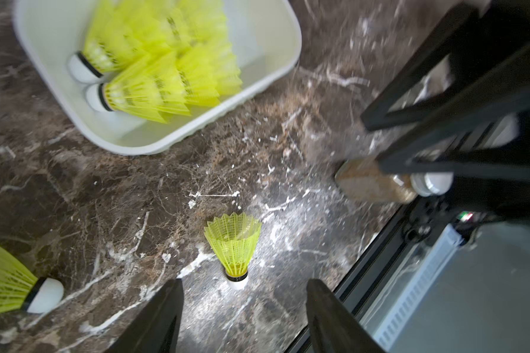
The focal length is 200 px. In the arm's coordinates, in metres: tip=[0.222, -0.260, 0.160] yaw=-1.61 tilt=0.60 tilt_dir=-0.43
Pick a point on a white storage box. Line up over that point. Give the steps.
White storage box: pixel (52, 22)
Going straight down, the gripper lands at: (213, 233)
Gap right in the picture ≈ -0.151 m
Gap up in the picture ≈ 0.187 m
Picture right, in the arm's axes = (cos(yaw), sin(yaw)) = (cos(-1.61), sin(-1.61)) = (-0.039, -0.999)
Picture up, in the arm's axes = (-sin(yaw), cos(yaw)) = (0.999, -0.039)
Move = gap right × picture right + gap up × picture up = -0.151 × (-0.039, -0.999) + 0.187 × (0.999, -0.039) = (0.193, 0.144) m
Target = tip + move = (0.222, -0.260) + (0.193, 0.144) = (0.415, -0.116) m
Distance to move = √(0.193² + 0.144²) = 0.241 m
Lined up before the move (within 0.02 m)? 0.241 ≥ 0.02, so no
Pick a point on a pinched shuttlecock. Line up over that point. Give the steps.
Pinched shuttlecock: pixel (237, 244)
Going straight down, the gripper lands at: (213, 233)
Gap right in the picture ≈ 0.023 m
Gap up in the picture ≈ -0.009 m
Picture right, in the arm's axes = (cos(yaw), sin(yaw)) = (cos(-1.61), sin(-1.61)) = (-0.039, -0.999)
Picture up, in the arm's axes = (-sin(yaw), cos(yaw)) = (0.999, -0.039)
Move = gap right × picture right + gap up × picture up = 0.023 × (-0.039, -0.999) + (-0.009) × (0.999, -0.039) = (-0.010, -0.023) m
Target = tip + move = (0.222, -0.260) + (-0.010, -0.023) = (0.212, -0.283) m
Distance to move = √((-0.010)² + (-0.023)²) = 0.025 m
Lined up before the move (within 0.02 m)? 0.025 ≥ 0.02, so no
